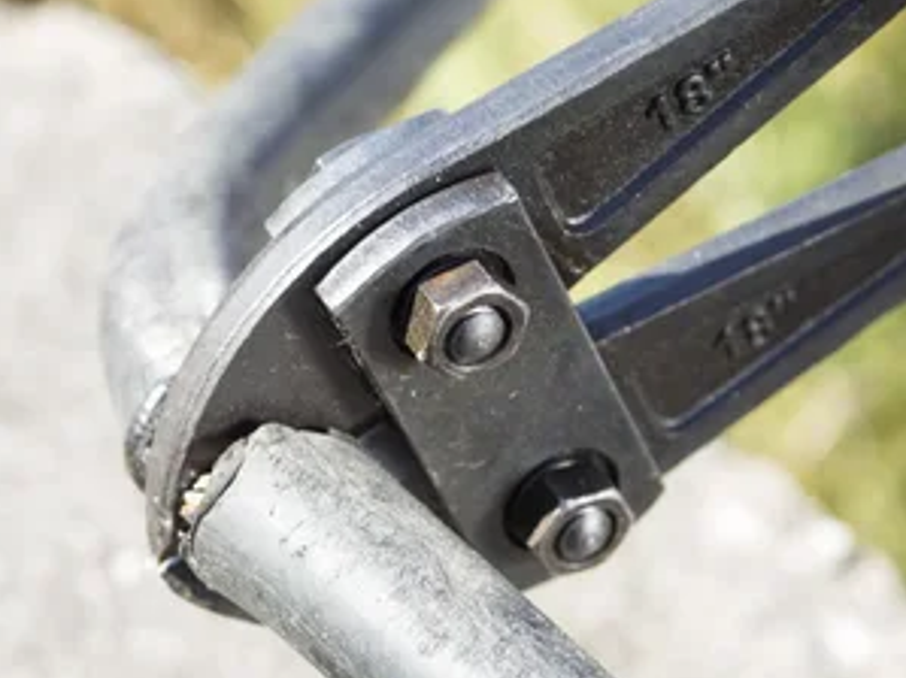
(1) Please work out how wide the hex nut at [571, 513] is.
Solution: 1.4 centimetres.
